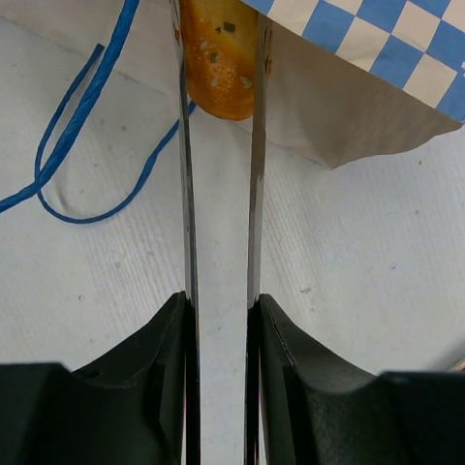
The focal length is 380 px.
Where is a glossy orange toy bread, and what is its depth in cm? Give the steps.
Pixel: (219, 28)
Opposite edges: (186, 60), (254, 60)
Size in pixels = 254 - 186 = 68 px
True size: about 3.2 cm
Depth = focal length * true size / size in pixels = 380 * 3.2 / 68 = 17.9 cm
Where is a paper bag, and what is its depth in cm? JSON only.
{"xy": [408, 60], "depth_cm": 11.3}
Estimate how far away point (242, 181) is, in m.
0.266
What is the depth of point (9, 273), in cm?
26.9
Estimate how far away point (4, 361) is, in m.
0.271
